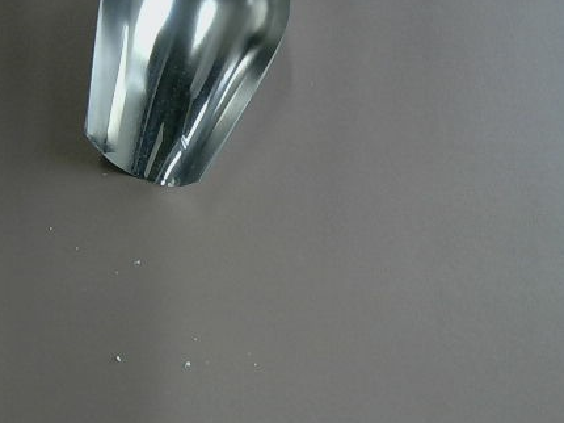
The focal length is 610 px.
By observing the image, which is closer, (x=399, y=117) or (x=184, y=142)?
(x=184, y=142)

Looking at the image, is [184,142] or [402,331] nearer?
[184,142]

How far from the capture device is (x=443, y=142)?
0.349 m

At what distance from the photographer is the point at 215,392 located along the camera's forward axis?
347mm

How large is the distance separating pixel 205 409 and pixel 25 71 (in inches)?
8.58

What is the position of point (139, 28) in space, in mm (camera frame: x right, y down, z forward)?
(-75, -97, 315)

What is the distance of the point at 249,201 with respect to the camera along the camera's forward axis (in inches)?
13.63

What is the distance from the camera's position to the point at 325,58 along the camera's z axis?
347 mm

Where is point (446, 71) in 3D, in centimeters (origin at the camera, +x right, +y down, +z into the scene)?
(9.5, -8.0, 34.9)

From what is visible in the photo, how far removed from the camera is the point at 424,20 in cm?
34.9

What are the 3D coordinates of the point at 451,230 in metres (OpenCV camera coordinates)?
(0.097, 0.011, 0.350)

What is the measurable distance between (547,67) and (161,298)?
0.846 ft

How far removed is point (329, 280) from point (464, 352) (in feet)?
0.286

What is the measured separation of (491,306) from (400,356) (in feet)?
0.194

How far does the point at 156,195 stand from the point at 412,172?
0.147 metres

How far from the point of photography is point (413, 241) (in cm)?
34.9

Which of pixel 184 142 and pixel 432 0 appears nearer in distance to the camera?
pixel 184 142

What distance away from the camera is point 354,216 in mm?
348

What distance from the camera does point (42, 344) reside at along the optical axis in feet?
1.127

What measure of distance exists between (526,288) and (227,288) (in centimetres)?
17.1

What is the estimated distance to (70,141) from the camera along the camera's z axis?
343mm
